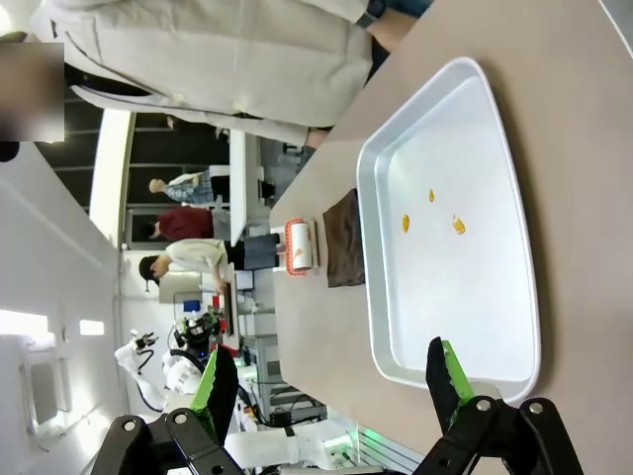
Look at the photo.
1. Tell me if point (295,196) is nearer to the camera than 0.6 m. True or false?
False.
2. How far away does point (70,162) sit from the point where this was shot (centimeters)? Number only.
444.8
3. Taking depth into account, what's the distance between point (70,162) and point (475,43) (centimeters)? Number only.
573.0
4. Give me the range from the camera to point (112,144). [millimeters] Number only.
4857
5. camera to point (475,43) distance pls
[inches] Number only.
13.4
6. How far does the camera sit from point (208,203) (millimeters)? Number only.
4645
